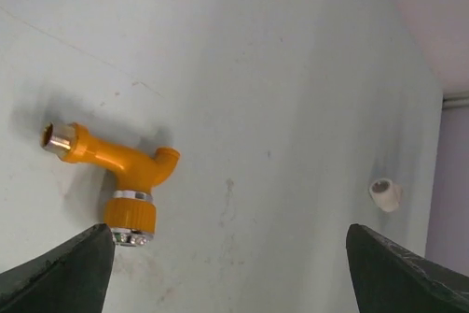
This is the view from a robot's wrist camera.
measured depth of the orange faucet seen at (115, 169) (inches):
11.3
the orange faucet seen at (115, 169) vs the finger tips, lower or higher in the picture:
higher
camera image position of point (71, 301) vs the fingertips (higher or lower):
lower
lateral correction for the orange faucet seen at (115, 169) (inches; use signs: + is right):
-3.2
